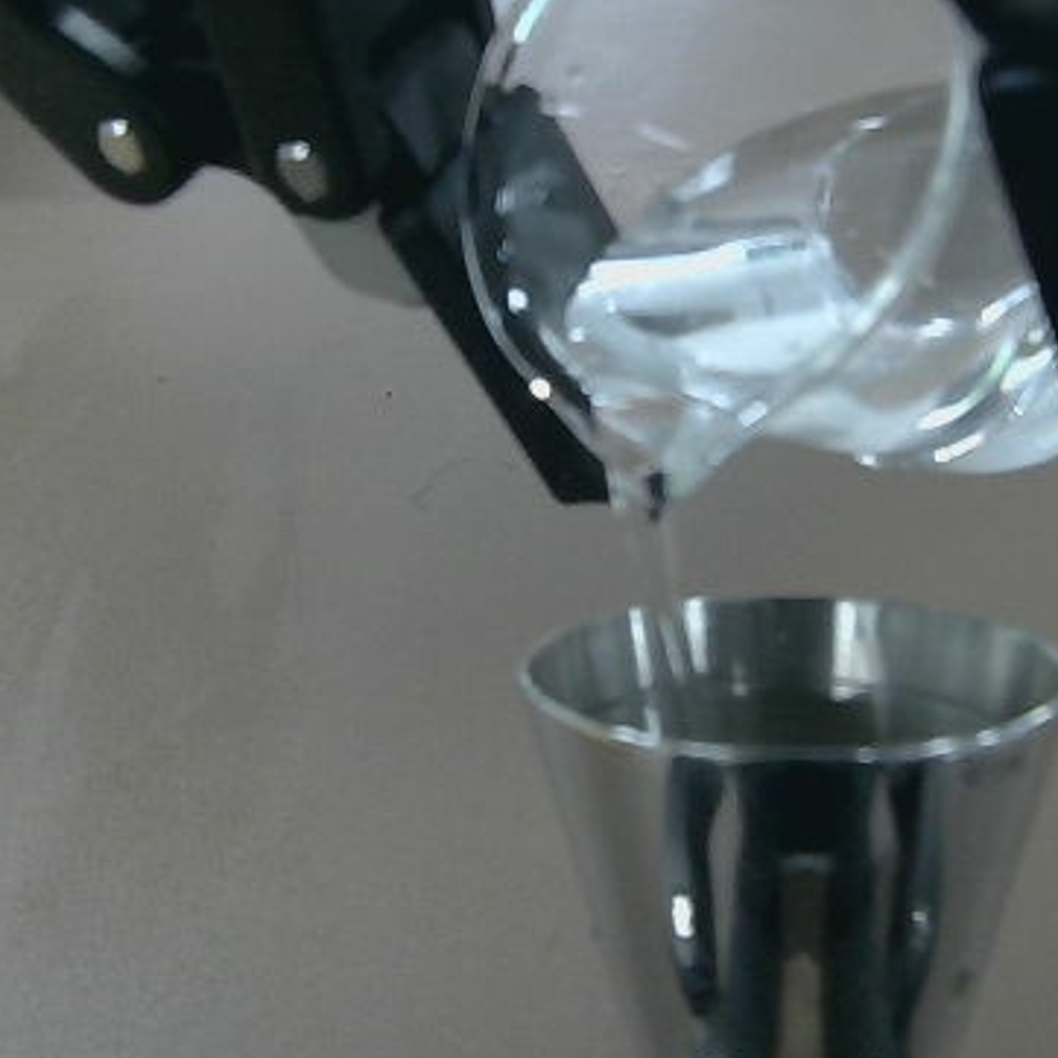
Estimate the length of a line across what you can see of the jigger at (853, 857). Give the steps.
Physical size ~ 3.6 cm
Edges: (574, 857), (1015, 857)
Size in the image = 1015 - 574 = 441 px
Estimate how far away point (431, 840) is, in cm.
30.8
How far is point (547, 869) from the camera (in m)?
0.297
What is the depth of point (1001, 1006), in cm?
25.9
